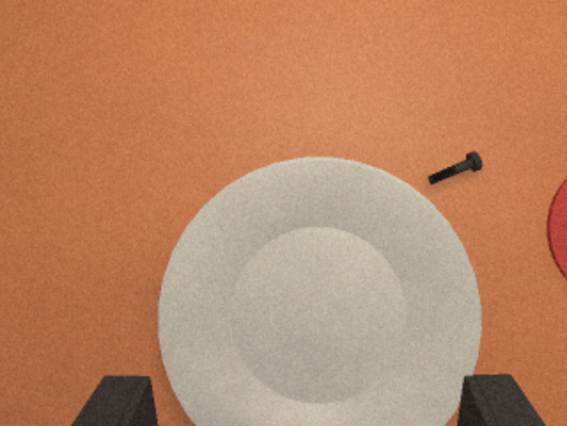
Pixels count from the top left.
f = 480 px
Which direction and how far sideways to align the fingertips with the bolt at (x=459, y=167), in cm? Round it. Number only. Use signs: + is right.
9
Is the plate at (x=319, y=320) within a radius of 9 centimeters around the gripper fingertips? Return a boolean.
false
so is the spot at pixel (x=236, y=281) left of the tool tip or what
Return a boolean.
true
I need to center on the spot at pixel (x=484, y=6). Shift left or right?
right
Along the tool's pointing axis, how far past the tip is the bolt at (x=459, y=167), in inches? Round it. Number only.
7
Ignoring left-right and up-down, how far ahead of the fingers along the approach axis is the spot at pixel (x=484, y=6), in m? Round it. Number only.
0.24
